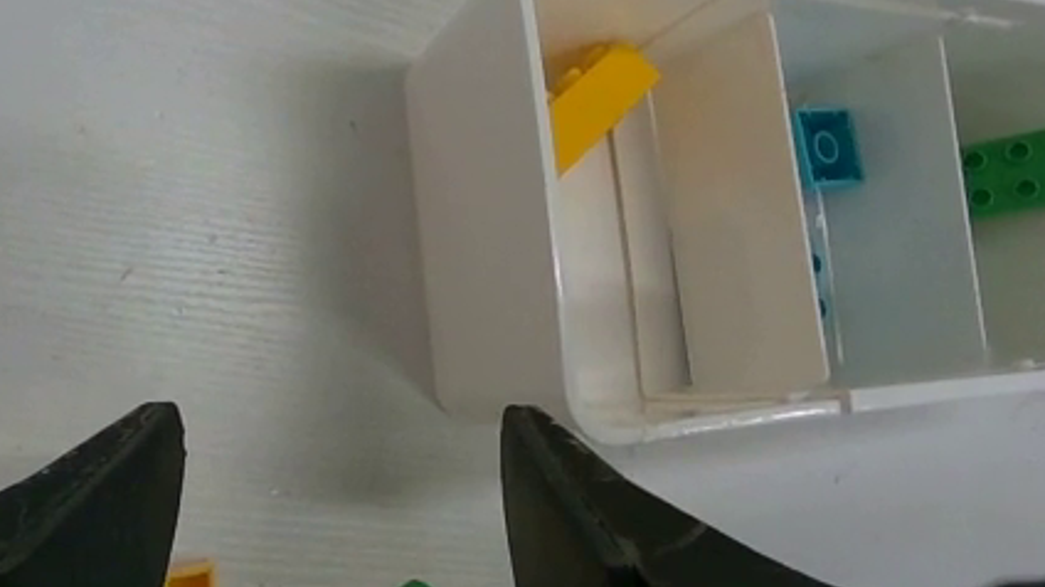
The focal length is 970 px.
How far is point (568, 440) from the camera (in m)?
0.125
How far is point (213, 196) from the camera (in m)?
0.299
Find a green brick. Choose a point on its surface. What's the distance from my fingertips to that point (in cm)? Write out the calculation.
Where the fingertips would meet: pixel (355, 425), depth ~ 14.9 cm
Green brick: pixel (1041, 168), depth ~ 38.9 cm
Forward = object depth - fingertip depth = 38.9 - 14.9 = 24.0 cm
Right of the fingertips ~ 27.0 cm
Down from the fingertips ~ -7.8 cm
Straight-line distance = sqrt(forward**2 + right**2 + down**2) = sqrt(24.0**2 + 27.0**2 + (-7.8)**2) = 37.0 cm
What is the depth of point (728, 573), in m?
0.082
